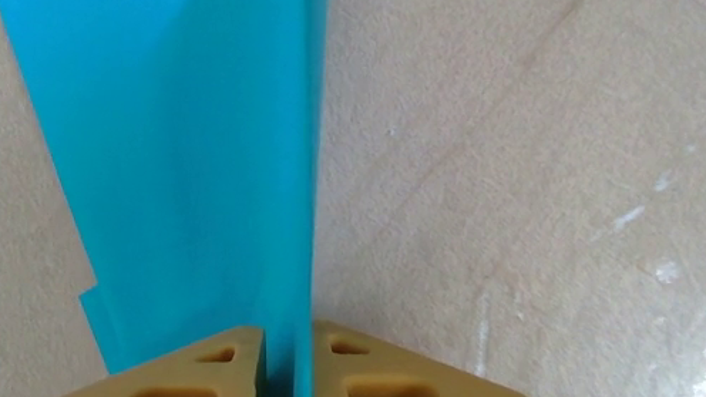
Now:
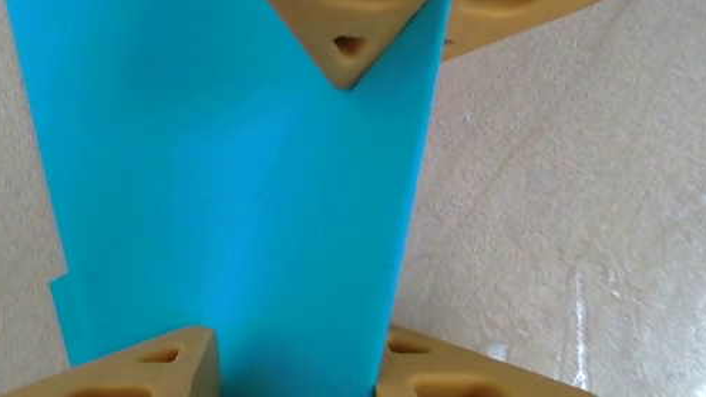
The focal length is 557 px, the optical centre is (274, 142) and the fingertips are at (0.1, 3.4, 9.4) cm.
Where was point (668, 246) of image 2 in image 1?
[576, 270]
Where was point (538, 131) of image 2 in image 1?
[461, 147]
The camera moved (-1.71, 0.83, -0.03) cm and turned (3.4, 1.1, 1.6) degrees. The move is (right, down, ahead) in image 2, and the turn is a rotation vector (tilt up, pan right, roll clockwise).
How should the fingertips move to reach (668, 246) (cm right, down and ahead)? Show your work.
Same point in image 1: (576, 270)
Lens distortion: small
Corrected for the turn = (576, 270) rotated by (-3.4, -1.1, -1.6) degrees = (571, 295)
Disparity in x = 571 − 668 = -97 px
Pixels from centre = 571 − 274 = 297 px
Depth = (focal length × move right − pixels from centre × move ahead) ÷ disparity = (557 × (-1.71) − 297 × (-0.03)) ÷ (-97) = (-952.47 − (-8.91)) ÷ (-97) = -943.56 ÷ (-97) = 9.7 cm
Right of the camera = (x − centre x) × depth ÷ focal length = (668 − 274) × 9.7 ÷ 557 = 6.9 cm
Down from the camera = (y − centre y) × depth ÷ focal length = (246 − 142) × 9.7 ÷ 557 = 1.8 cm
From the fingertips = (right, down, depth) − fingertips = (6.9, 1.8, 9.7) − (0.1, 3.4, 9.4) = (6.8, -1.6, 0.3) cm
If I closed now, would that point be between the fingertips? no
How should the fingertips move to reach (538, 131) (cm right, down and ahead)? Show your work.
Same point in image 1: (461, 147)
Lens distortion: small
Corrected for the turn = (461, 147) rotated by (-3.4, -1.1, -1.6) degrees = (450, 175)
Disparity in x = 450 − 538 = -88 px
Pixels from centre = 450 − 274 = 176 px
Depth = (focal length × move right − pixels from centre × move ahead) ÷ disparity = (557 × (-1.71) − 176 × (-0.03)) ÷ (-88) = (-952.47 − (-5.28)) ÷ (-88) = -947.19 ÷ (-88) = 10.8 cm
Right of the camera = (x − centre x) × depth ÷ focal length = (538 − 274) × 10.8 ÷ 557 = 5.1 cm
Down from the camera = (y − centre y) × depth ÷ focal length = (131 − 142) × 10.8 ÷ 557 = -0.2 cm
From the fingertips = (right, down, depth) − fingertips = (5.1, -0.2, 10.8) − (0.1, 3.4, 9.4) = (5.0, -3.6, 1.4) cm
If I closed now, would that point be between the fingertips? no
